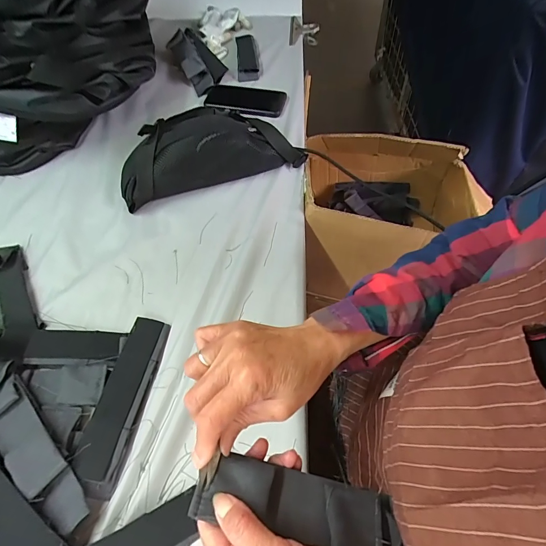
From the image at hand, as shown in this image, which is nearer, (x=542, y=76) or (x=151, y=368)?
(x=151, y=368)

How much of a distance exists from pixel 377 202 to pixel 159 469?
0.93m

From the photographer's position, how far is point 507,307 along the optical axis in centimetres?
21.5

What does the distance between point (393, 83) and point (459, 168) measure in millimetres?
743

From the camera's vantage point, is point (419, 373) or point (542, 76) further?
point (542, 76)

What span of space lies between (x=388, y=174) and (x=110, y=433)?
0.94m

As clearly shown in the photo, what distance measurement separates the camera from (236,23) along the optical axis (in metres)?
0.81

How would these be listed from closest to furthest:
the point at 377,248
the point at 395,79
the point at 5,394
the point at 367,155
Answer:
the point at 5,394 → the point at 377,248 → the point at 367,155 → the point at 395,79

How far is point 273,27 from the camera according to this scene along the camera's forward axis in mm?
786

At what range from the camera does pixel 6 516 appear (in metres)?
0.32

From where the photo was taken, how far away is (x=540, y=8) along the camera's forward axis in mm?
673

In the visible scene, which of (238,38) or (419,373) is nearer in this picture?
(419,373)

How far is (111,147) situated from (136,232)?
0.723 feet

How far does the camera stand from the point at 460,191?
37.93 inches

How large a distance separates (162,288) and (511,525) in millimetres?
437

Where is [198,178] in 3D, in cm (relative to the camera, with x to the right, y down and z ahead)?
(-12.4, -15.6, 55.9)

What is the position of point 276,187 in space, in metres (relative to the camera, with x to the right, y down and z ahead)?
(0.005, -0.143, 0.564)

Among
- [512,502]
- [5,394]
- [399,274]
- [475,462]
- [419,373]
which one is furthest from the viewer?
[5,394]

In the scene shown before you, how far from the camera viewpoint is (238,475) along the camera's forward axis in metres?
0.25

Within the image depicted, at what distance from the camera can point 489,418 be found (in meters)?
0.19

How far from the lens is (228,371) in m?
0.24

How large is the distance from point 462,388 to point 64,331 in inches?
18.02

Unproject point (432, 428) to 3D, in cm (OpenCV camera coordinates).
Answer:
(10.4, 10.1, 21.8)
